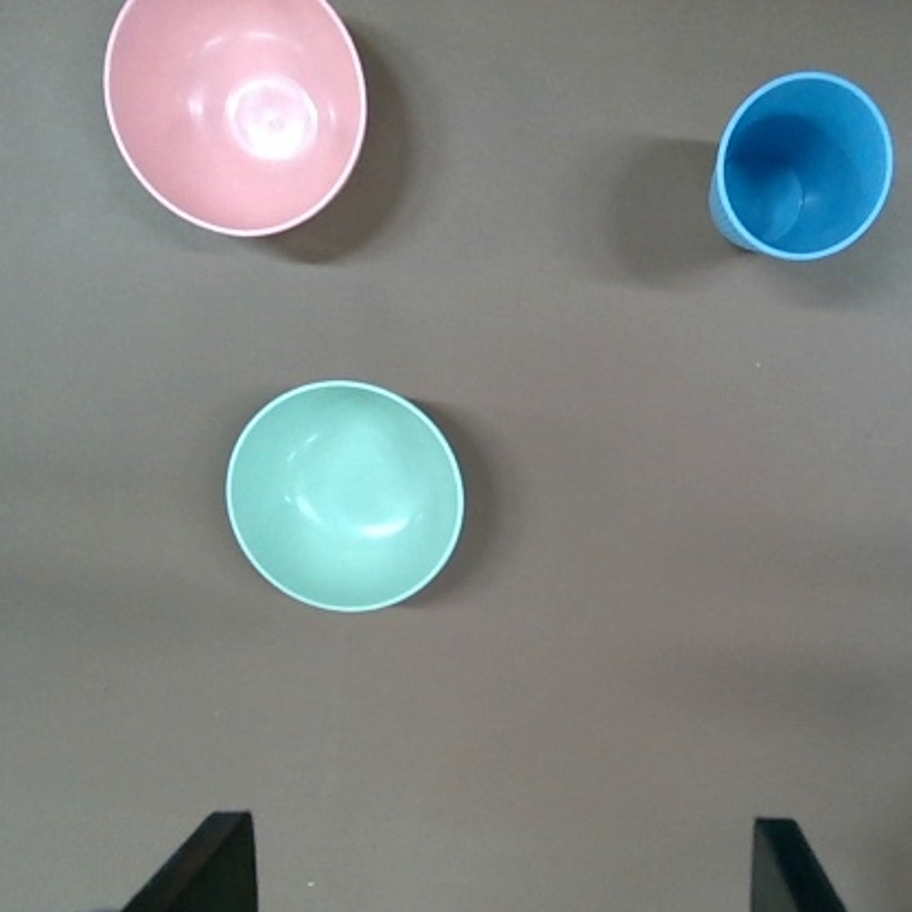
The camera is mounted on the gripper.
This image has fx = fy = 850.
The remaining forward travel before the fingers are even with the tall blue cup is 350 mm.
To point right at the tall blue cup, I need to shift 151 mm to the right and 224 mm up.
